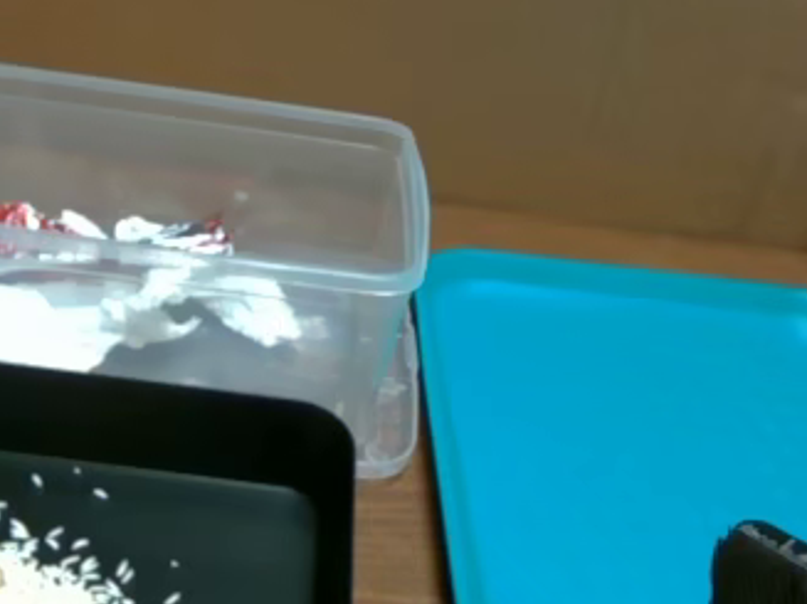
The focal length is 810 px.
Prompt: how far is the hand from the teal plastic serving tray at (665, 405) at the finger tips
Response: Around 387 millimeters.

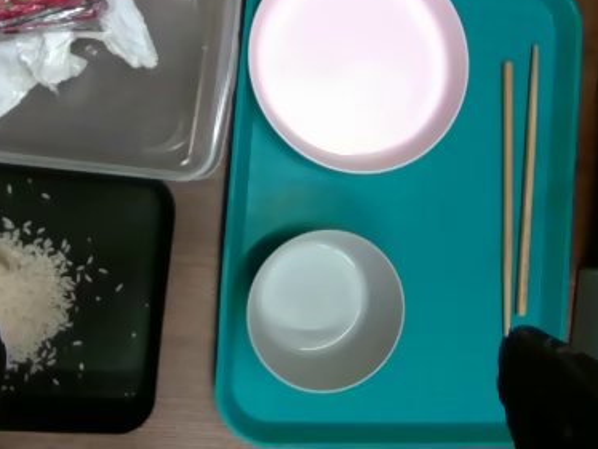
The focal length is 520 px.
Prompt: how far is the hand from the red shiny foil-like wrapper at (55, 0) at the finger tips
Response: Around 337 millimeters.

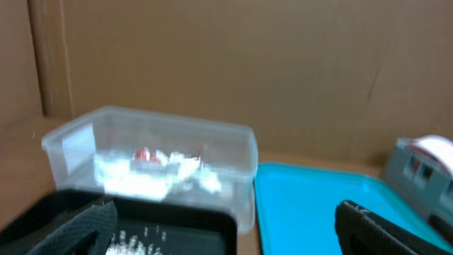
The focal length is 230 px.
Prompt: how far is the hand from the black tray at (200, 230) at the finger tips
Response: Around 277 millimeters.

